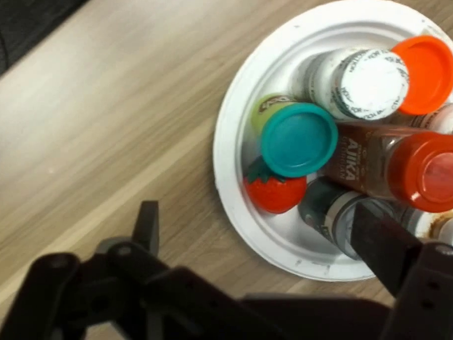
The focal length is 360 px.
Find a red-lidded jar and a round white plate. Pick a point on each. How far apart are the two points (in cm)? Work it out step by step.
Red-lidded jar: at (408, 164), depth ≈ 19.6 cm
Round white plate: at (371, 23), depth ≈ 26.3 cm
Offset across the image ≈ 10.3 cm
Depth offset = 26.3 − 19.6 = 6.7 cm
Straight-line distance = √(offset across the image² + depth offset²) = √(10.3² + 6.7²) = 12.3 cm
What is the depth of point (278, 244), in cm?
29.3
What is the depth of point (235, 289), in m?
0.315
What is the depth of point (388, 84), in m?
0.204
